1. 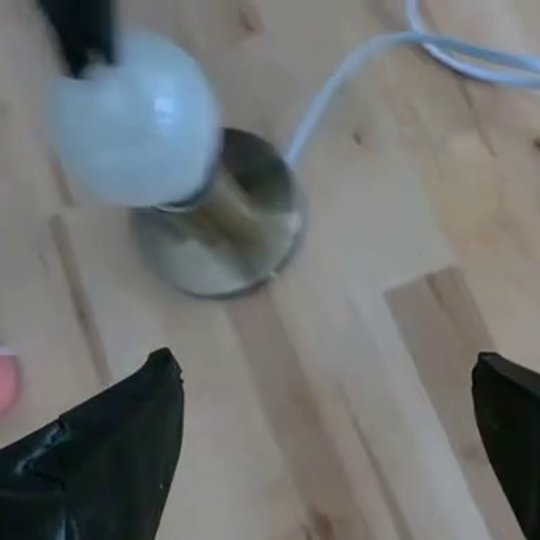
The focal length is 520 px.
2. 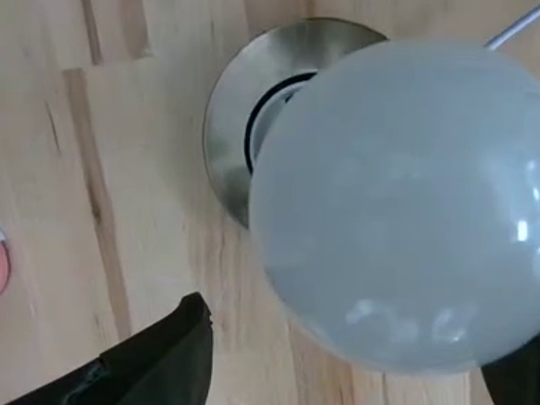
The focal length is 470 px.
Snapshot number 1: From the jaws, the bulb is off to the left as seen in the photo.
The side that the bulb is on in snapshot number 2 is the right.
